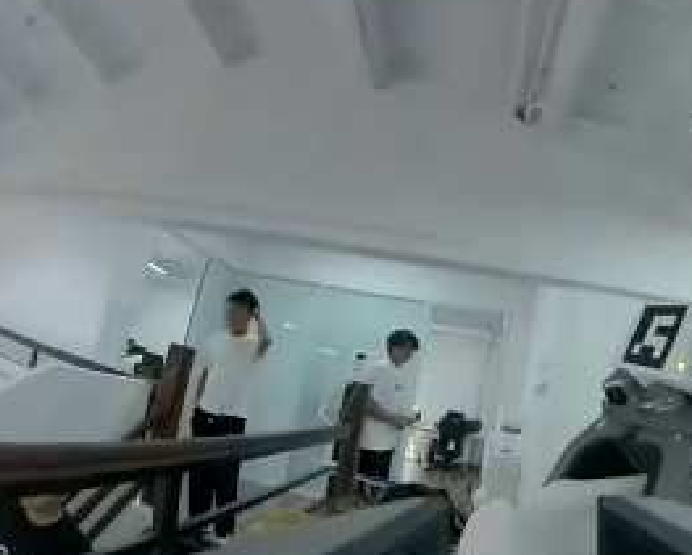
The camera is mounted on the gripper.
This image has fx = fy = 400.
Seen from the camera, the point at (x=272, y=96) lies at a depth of 3.49 m.
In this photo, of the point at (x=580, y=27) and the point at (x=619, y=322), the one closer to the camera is the point at (x=580, y=27).
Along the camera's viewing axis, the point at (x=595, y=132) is 2.52 m out.
